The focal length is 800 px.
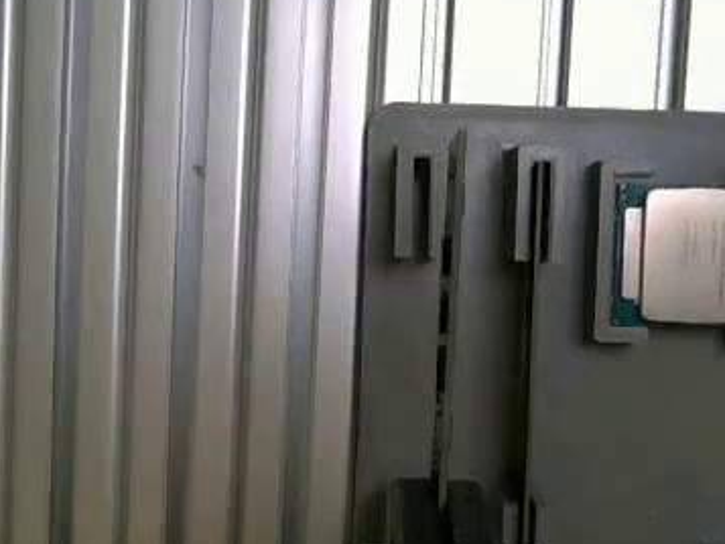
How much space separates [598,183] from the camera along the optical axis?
0.252 m

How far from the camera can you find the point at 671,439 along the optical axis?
264mm

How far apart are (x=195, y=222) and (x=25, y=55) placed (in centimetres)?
7.9

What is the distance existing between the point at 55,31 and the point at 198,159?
0.063 m

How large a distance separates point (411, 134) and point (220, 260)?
3.00 inches

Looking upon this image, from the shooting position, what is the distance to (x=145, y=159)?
0.269 m

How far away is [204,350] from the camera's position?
0.271 metres

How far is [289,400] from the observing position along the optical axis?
273 millimetres

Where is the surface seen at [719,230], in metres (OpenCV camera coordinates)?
(0.111, -0.013, 0.247)

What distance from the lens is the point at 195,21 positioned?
270 mm

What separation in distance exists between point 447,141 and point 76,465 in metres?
0.167

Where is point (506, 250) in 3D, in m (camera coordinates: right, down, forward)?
(0.045, -0.007, 0.249)

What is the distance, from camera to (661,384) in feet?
0.862

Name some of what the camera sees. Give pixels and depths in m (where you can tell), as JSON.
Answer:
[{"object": "flat grey plastic holder plate", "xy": [679, 449], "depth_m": 0.264}, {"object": "ram", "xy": [439, 374]}]

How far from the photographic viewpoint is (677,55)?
0.268 meters
